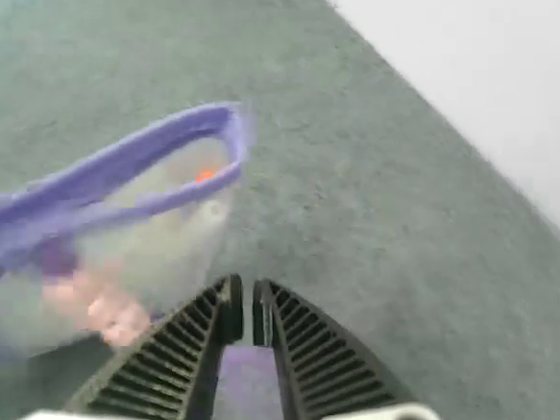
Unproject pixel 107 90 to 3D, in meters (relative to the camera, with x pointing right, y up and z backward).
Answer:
(-0.149, 0.103, -0.376)

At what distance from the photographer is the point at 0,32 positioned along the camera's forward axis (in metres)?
0.37

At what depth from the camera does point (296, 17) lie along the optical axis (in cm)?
46.3

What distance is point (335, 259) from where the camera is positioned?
0.38 m

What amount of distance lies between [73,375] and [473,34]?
43.2 cm

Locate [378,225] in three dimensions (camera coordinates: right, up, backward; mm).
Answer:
(92, -14, -401)

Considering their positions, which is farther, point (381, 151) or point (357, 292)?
point (381, 151)

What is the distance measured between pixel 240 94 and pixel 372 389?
360 mm

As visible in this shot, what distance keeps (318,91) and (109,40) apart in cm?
20.1

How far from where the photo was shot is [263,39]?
441 mm

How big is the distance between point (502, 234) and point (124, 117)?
37.7 centimetres

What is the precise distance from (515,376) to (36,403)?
382 mm

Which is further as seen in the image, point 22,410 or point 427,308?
point 427,308

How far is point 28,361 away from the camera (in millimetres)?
293

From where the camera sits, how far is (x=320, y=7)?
18.78 inches

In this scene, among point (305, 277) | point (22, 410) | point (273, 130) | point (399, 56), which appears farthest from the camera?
point (399, 56)

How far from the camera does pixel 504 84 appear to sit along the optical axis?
1.333 ft

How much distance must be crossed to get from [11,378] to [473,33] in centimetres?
46.2

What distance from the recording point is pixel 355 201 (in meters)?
0.40

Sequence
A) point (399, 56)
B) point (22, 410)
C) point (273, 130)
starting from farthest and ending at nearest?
point (399, 56), point (273, 130), point (22, 410)

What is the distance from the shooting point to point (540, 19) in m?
0.35

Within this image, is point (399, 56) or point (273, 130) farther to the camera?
point (399, 56)

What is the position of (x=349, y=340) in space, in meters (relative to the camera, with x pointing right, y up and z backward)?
(0.016, -0.030, -0.099)
